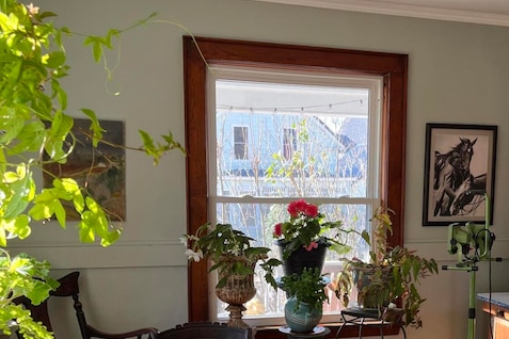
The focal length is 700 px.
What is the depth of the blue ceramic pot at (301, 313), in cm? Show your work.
Edge pixels: (284, 314), (322, 314)
Real span ≈ 21.8 cm
Span in pixels = 322 - 284 = 38 px
Depth = focal length * real span / span in pixels = 700 * 21.8 / 38 = 401.6 cm
